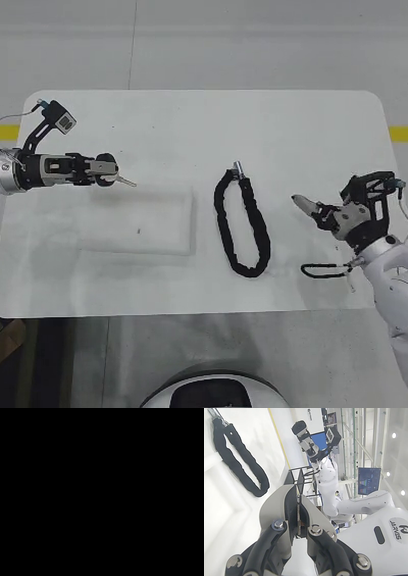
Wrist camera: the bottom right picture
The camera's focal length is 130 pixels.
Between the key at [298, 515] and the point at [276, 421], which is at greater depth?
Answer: the point at [276, 421]
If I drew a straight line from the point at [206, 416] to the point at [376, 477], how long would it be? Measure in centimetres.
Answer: approx. 460.1 cm
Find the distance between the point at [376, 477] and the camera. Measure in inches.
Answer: approx. 164.1 in
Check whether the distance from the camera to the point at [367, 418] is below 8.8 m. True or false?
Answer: true
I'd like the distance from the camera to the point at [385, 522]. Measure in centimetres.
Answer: approx. 45.3 cm
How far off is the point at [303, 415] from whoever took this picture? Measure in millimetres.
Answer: approx. 4105 mm
